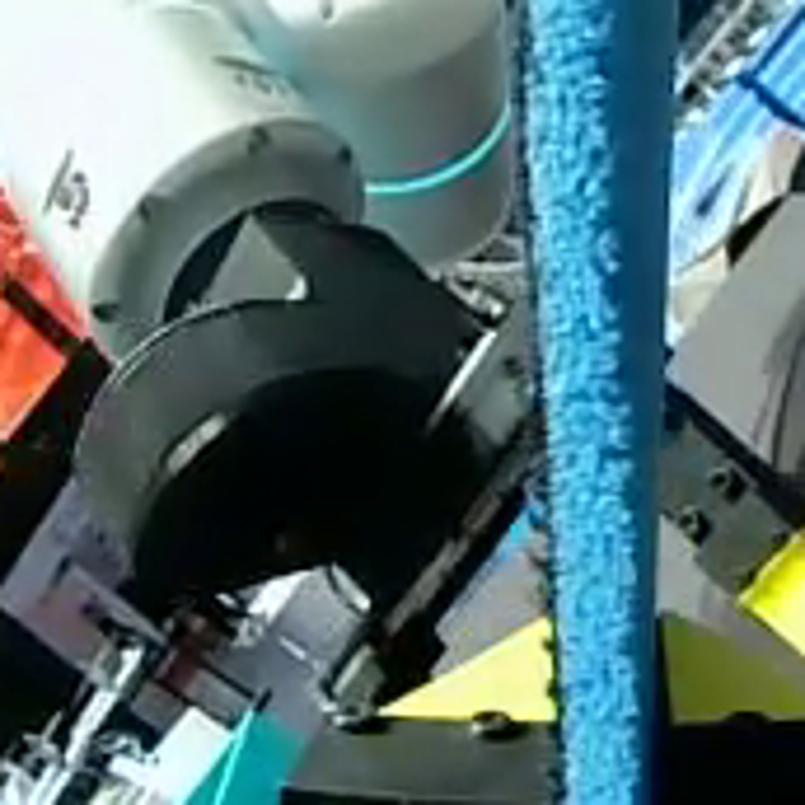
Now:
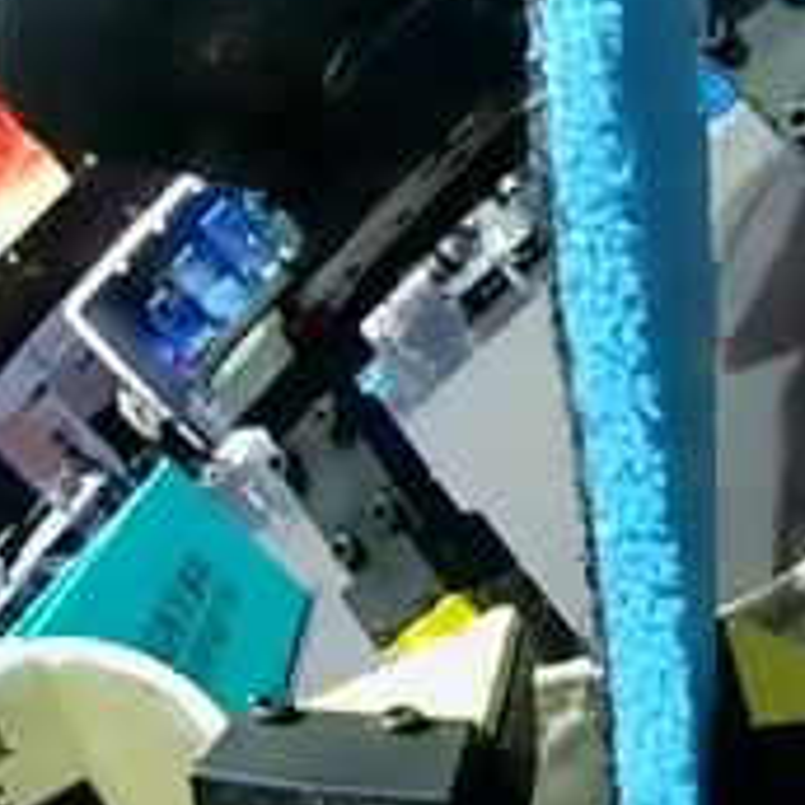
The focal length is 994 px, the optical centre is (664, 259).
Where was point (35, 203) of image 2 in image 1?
[35, 387]
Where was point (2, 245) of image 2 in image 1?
[7, 429]
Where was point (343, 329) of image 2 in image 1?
moved
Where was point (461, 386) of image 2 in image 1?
[505, 577]
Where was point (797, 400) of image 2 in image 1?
out of view
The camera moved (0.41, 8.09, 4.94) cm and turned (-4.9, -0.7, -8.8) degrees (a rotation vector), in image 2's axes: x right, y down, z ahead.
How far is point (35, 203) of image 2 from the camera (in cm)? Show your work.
Match in image 1: (35, 387)
Lens distortion: too large to triangulate
Estimated depth ≈ 532.0 cm
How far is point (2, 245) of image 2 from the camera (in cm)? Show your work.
Match in image 1: (7, 429)
Lens distortion: too large to triangulate
Estimated depth ≈ 522.2 cm
